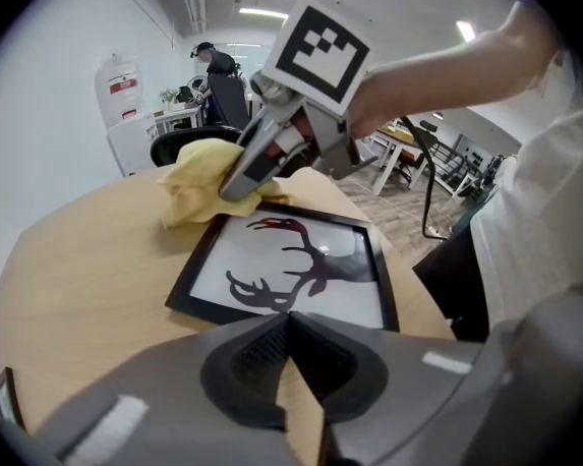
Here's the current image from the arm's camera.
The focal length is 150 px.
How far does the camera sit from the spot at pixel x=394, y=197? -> Its depth is about 190 cm.
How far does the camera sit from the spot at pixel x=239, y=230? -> Its depth is about 16 cm.
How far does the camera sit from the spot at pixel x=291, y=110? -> Its depth is about 9 cm.
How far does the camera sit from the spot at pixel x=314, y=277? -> Its depth is about 14 cm.
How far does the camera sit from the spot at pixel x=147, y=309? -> Its depth is about 9 cm.
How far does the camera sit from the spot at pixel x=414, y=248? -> Its depth is about 129 cm.
